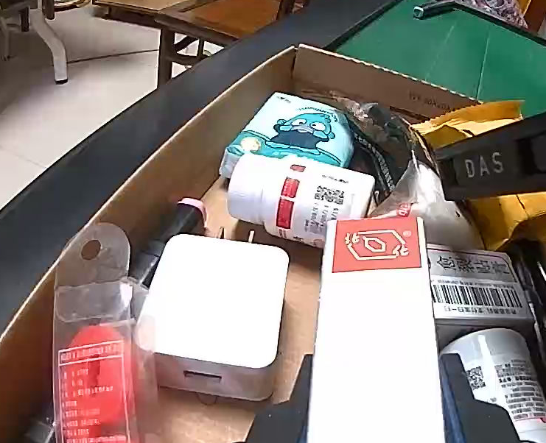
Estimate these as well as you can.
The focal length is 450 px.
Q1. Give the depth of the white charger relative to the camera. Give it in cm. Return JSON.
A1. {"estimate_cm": 13.7}

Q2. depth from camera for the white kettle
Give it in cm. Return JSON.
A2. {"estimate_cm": null}

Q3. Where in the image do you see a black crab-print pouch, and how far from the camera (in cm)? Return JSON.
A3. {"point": null, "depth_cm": null}

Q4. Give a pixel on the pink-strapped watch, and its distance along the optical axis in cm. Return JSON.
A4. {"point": null, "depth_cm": null}

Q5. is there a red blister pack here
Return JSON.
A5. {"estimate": true}

